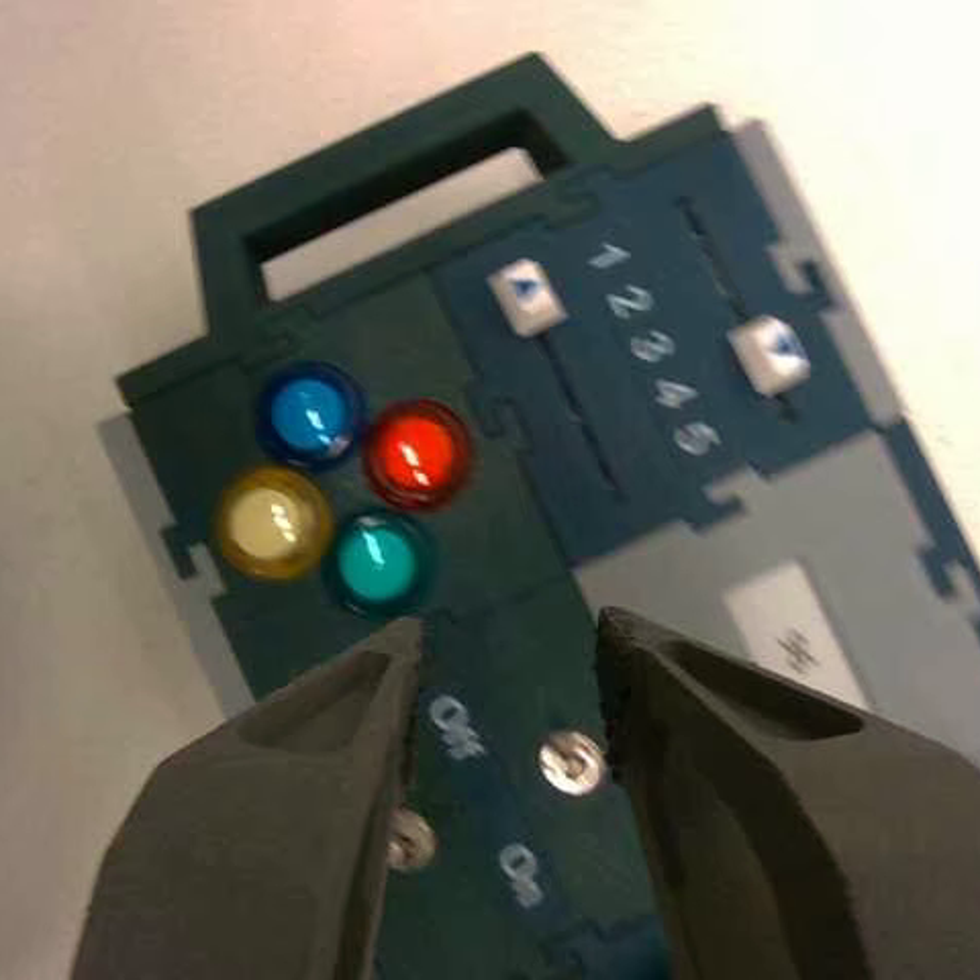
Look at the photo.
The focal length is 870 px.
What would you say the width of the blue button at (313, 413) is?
approx. 31 mm
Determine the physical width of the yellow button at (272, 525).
approx. 33 mm
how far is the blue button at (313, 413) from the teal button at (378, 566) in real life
approx. 48 mm
